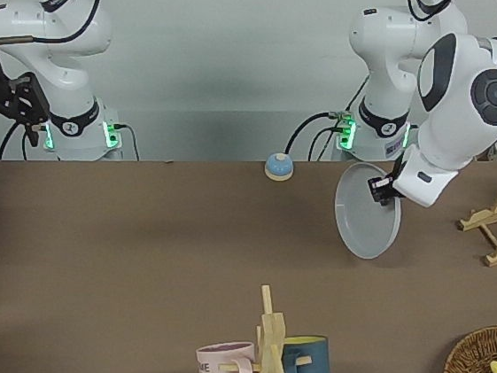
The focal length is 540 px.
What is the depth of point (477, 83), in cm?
68.4
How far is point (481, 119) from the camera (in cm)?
68.6
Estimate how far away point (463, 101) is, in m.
0.697
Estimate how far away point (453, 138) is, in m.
0.730
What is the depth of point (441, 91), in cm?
74.0
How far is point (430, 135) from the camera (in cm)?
77.7
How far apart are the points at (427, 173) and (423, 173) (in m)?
0.007
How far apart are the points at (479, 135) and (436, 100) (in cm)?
8.7
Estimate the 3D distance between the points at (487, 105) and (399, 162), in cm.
21.0
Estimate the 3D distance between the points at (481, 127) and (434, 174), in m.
0.122
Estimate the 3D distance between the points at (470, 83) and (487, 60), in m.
0.057
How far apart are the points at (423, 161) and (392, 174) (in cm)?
10.0
